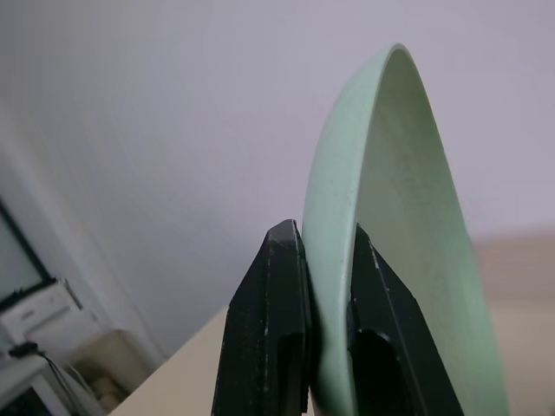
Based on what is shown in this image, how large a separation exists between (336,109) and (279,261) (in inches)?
1.61

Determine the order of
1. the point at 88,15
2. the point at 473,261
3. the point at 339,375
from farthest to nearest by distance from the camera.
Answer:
1. the point at 88,15
2. the point at 473,261
3. the point at 339,375

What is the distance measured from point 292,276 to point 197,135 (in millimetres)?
833

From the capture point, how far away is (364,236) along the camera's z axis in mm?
71

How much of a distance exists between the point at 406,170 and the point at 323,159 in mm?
113

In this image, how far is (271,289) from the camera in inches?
2.47

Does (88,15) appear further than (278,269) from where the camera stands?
Yes

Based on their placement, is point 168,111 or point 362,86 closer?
point 362,86

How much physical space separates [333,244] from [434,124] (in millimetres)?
141

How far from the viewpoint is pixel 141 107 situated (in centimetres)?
90.1

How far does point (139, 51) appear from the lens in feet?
2.744

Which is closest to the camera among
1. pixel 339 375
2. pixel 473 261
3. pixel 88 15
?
pixel 339 375

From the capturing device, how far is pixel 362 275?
0.211 feet

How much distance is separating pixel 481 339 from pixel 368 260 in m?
0.177

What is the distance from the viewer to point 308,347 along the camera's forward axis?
2.32 inches

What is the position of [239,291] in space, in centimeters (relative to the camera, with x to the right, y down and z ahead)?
(-0.6, 1.6, 6.4)

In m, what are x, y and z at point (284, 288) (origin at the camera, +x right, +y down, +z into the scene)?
(0.002, 0.015, 0.063)

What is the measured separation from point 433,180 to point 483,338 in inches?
3.83

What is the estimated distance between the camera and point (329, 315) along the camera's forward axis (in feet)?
0.205

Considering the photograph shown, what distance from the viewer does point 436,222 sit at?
0.635 feet

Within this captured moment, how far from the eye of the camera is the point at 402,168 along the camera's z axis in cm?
17.0

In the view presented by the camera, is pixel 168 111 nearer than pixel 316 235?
No

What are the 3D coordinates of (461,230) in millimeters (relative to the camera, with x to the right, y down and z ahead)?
(114, 14, 206)
